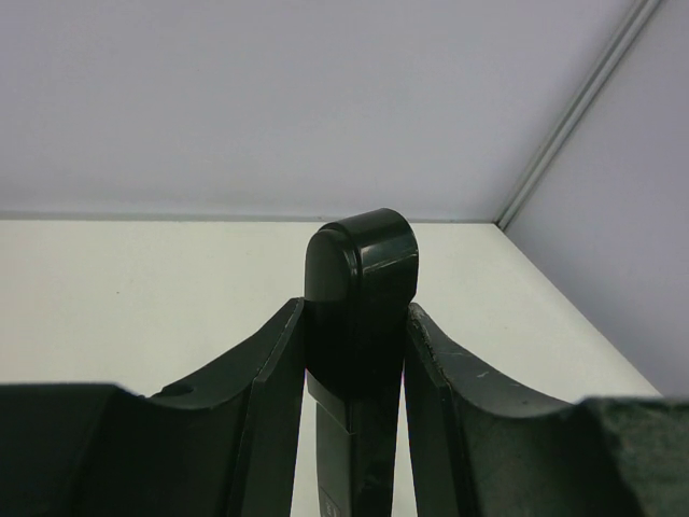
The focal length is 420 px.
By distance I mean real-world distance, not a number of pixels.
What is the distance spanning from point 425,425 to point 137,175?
1.793ft

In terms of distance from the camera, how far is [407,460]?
402 mm

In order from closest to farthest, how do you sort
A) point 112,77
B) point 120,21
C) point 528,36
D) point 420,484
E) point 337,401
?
point 420,484 → point 337,401 → point 120,21 → point 112,77 → point 528,36

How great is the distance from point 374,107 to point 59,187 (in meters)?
0.421

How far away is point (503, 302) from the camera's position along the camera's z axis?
2.169ft

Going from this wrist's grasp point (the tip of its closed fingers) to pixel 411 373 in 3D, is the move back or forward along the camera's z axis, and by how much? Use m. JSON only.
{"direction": "back", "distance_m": 0.036}

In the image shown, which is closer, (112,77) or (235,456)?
(235,456)

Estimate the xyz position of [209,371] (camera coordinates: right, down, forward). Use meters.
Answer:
(-0.029, 0.023, 0.086)

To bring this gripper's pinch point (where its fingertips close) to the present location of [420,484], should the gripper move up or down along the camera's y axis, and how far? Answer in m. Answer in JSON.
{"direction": "down", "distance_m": 0.034}

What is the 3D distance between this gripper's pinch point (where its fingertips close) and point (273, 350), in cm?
5.5

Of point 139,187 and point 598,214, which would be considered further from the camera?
point 598,214

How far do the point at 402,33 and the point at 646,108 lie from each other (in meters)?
0.436

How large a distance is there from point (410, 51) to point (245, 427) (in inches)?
23.48

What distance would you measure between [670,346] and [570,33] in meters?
0.517

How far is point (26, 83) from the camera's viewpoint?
1.380 feet

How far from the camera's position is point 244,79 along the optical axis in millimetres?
505

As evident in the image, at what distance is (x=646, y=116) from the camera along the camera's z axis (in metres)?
0.675

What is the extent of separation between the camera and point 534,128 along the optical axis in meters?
0.775

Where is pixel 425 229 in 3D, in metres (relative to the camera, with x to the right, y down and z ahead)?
(0.136, -0.053, 0.758)

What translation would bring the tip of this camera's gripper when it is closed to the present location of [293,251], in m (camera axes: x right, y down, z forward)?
(-0.080, -0.030, 0.439)

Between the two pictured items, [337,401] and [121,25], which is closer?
[337,401]

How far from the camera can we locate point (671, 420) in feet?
0.106

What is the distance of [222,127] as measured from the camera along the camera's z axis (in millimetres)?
535

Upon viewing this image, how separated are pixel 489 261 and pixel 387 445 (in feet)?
2.158

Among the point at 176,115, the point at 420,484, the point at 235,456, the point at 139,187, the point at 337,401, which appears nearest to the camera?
the point at 235,456

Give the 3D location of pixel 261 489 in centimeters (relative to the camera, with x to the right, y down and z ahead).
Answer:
(-1.7, 4.3, 7.8)

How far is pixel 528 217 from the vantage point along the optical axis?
0.871 m
